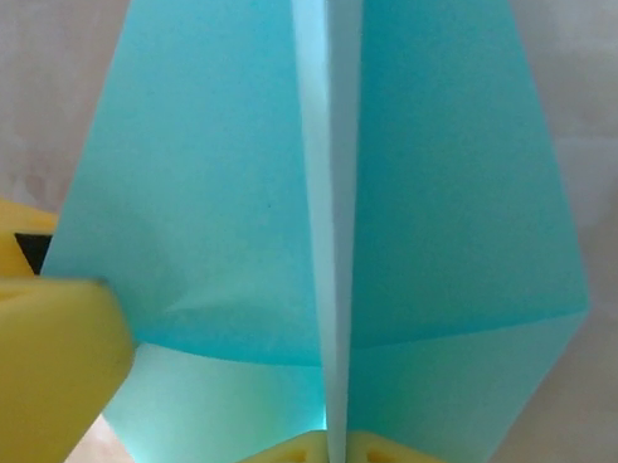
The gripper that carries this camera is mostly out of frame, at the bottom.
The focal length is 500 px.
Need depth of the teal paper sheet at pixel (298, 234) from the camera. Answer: 8.4 centimeters, roughly.
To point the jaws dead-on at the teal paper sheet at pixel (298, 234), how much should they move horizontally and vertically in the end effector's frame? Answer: It needs 0.7 centimeters left and 4.1 centimeters up.
